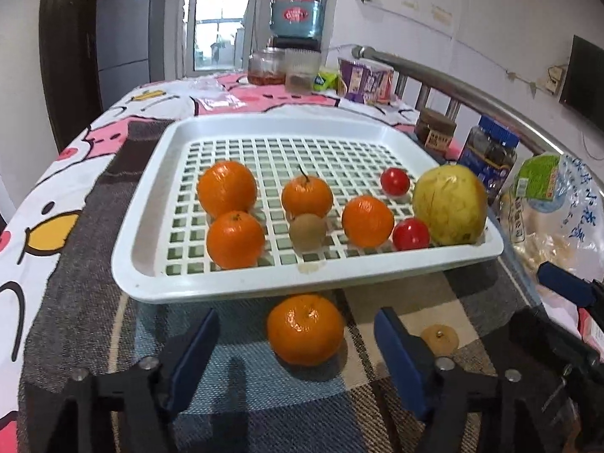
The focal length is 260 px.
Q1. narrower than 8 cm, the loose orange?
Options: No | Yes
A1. Yes

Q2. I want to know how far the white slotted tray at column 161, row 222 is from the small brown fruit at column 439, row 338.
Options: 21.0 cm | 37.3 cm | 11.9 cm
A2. 21.0 cm

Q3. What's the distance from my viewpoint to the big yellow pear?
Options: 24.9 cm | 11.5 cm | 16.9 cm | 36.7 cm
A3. 16.9 cm

